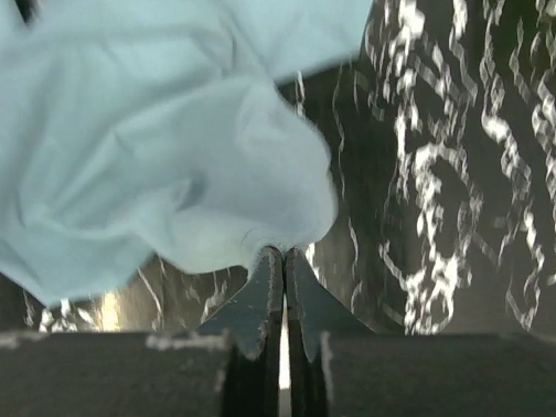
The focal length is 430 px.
What depth does the camera see the point at (65,71) at? Roughly is fine.

35 cm

I need to know if the point at (196,27) is closer than 30 cm to the camera.

no

does the point at (437,211) sit closer to the lens than the point at (13,84) does

no

How far is the point at (239,139) from me, looking through this camera? Roughly is fine.

36 cm

Tell me the distance from the camera to the point at (356,39). Roughly is fine.

42 cm

